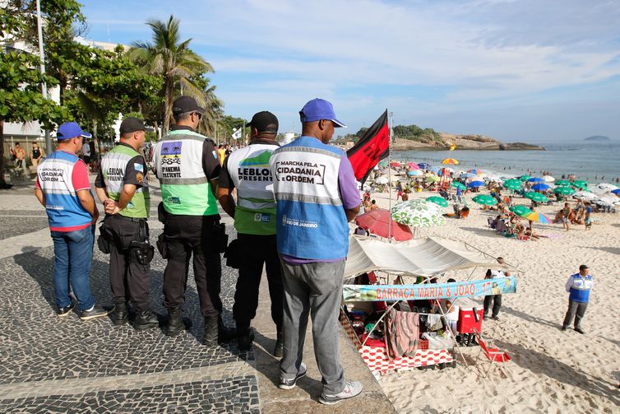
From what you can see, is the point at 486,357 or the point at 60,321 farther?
the point at 486,357

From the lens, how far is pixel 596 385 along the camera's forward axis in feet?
22.4

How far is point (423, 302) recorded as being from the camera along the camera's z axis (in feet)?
22.2

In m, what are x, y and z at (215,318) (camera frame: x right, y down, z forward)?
(-0.79, 0.94, 3.40)

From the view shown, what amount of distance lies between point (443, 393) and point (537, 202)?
83.4ft

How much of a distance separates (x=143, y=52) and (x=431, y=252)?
72.0ft

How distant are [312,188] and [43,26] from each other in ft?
61.1

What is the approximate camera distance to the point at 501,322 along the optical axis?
9.22 meters

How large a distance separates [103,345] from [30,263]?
3478 millimetres

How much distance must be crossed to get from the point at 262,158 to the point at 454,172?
49.6 m

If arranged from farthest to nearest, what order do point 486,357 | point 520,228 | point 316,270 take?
1. point 520,228
2. point 486,357
3. point 316,270

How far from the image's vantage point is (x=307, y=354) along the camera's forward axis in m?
3.25

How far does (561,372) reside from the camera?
23.6ft

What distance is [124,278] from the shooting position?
12.6 ft

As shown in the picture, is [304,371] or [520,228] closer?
[304,371]

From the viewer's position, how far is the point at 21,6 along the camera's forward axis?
591 inches

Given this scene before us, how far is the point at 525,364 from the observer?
7.34 m

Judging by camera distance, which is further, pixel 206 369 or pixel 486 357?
pixel 486 357

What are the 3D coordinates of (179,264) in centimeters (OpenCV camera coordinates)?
(-110, 49, 341)

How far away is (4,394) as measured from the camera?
2.72 m

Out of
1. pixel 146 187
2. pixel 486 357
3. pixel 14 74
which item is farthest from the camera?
pixel 14 74

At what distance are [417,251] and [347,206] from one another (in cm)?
464

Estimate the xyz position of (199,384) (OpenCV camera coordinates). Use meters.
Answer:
(-0.78, 1.25, 2.84)
